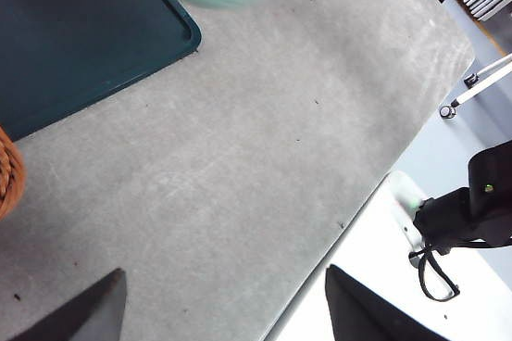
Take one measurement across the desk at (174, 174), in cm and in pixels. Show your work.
Real span: about 25.6 cm
Edges: (87, 108), (307, 274)
Span in the image = sqrt((307 - 87)^2 + (274 - 108)^2) = 276 px
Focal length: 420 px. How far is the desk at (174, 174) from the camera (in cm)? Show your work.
Depth = focal length * real span / span in the image = 420 * 25.6 / 276 = 39.0 cm
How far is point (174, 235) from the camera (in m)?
0.357
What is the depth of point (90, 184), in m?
0.340
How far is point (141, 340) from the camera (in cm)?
31.0
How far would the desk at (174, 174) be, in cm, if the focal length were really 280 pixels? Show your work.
Depth = focal length * real span / span in the image = 280 * 25.6 / 276 = 26.0 cm
